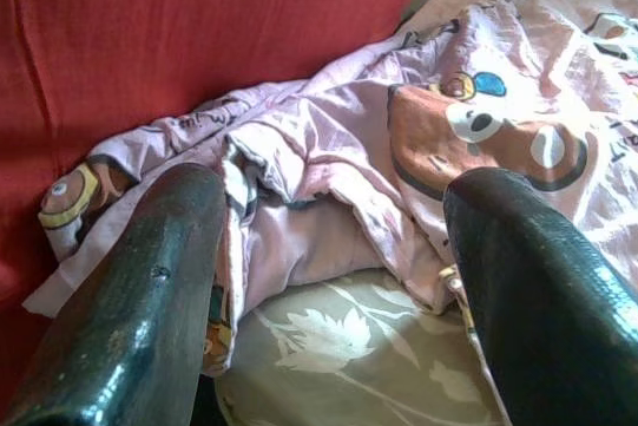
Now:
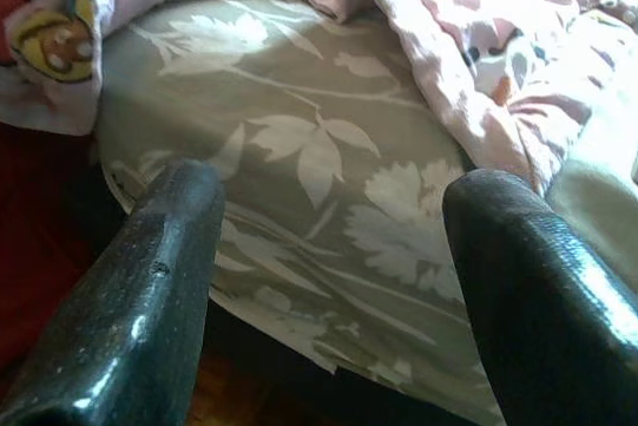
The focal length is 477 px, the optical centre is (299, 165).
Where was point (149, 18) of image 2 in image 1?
[270, 304]
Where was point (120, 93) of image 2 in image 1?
[243, 373]
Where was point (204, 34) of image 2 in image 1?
[316, 332]
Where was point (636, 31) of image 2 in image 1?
out of view
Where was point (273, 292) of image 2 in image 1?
out of view
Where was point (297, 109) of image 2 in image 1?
[395, 424]
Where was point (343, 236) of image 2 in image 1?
out of view
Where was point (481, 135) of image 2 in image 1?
out of view
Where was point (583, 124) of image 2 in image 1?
out of view
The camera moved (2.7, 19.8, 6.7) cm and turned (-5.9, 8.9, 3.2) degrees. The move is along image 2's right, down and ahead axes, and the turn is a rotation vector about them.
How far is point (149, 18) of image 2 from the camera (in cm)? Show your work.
Same point in image 1: (270, 304)
Lens distortion: small
Corrected for the turn = (270, 304) rotated by (5.9, -8.9, -3.2) degrees = (202, 258)
Disparity in y = 258 - 18 = 240 px
Pixels from centre = 258 - 165 = 93 px
Depth = (focal length * move down - pixels from centre * move ahead) / disparity = (477 * 19.8 - 93 * 6.7) / 240 = (9444.6 - 623.1) / 240 = 8821.5 / 240 = 36.8 cm
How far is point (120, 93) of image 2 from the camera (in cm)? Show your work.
Same point in image 1: (243, 373)
Lens distortion: small
Corrected for the turn = (243, 373) rotated by (5.9, -8.9, -3.2) degrees = (180, 327)
Disparity in y = 327 - 93 = 234 px
Pixels from centre = 327 - 165 = 162 px
Depth = (focal length * move down - pixels from centre * move ahead) / disparity = (477 * 19.8 - 162 * 6.7) / 234 = (9444.6 - 1085.4) / 234 = 8359.2 / 234 = 35.7 cm
